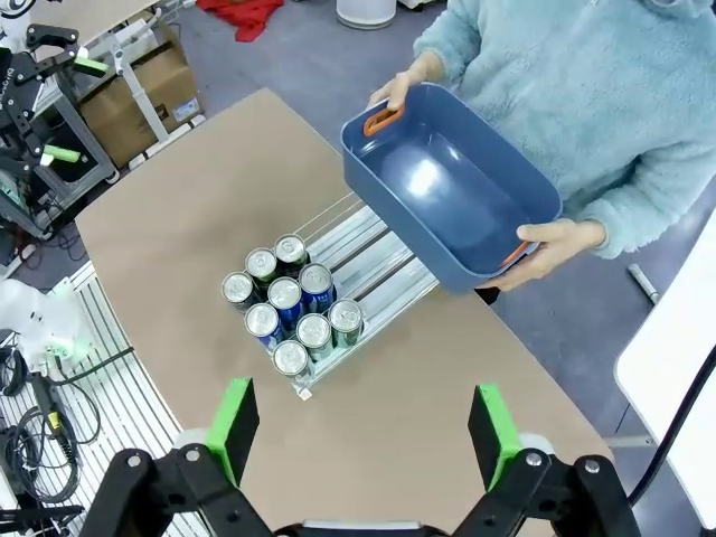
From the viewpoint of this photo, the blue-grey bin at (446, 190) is 23.3 inches away.
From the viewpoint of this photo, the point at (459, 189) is 23.3 inches away.
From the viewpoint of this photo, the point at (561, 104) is 18.5 inches away.
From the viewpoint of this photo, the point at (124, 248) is 30.8 inches away.
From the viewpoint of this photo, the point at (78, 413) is 30.5 inches away.
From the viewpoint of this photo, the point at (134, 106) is 63.8 inches away.
